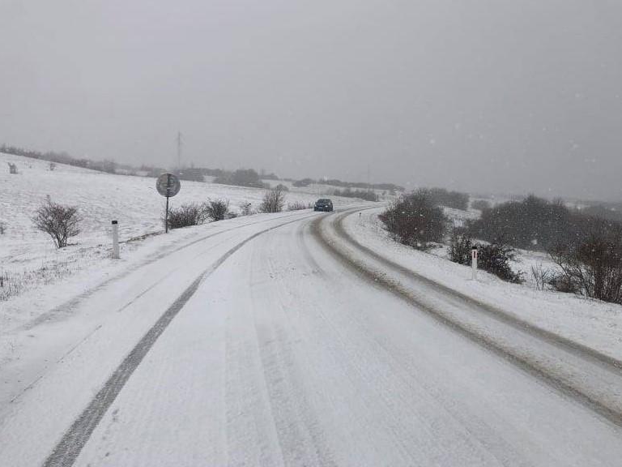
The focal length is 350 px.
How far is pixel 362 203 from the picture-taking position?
62.5 meters

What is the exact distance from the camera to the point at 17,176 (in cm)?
3143

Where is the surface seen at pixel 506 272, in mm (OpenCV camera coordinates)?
(7004, 1405, 12614)

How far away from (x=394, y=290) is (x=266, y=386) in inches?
168

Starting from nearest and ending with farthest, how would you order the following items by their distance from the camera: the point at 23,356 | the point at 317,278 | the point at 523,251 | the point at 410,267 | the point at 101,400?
1. the point at 101,400
2. the point at 23,356
3. the point at 317,278
4. the point at 410,267
5. the point at 523,251

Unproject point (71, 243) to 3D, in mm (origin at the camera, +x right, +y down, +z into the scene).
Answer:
(-9991, 422, 14797)

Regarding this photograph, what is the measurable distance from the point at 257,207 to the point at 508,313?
31.6m

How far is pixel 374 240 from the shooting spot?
15.5 m

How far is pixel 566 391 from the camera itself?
10.8 feet

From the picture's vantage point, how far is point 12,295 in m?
5.68

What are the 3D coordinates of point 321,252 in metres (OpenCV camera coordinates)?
(0.32, 0.60, 11.08)

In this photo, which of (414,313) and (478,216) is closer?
(414,313)

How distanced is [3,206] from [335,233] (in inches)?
842

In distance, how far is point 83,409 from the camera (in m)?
2.76

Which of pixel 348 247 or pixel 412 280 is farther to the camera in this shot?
pixel 348 247

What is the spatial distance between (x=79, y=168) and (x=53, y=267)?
5576 cm

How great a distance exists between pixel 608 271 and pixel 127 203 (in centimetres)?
3189

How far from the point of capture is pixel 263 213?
91.7 feet

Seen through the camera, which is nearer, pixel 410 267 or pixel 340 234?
pixel 410 267

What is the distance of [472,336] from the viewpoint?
4.59 m

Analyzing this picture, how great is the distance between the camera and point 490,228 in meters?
44.6

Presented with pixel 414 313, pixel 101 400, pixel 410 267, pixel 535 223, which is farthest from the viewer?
pixel 535 223

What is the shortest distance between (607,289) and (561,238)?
49.7 metres
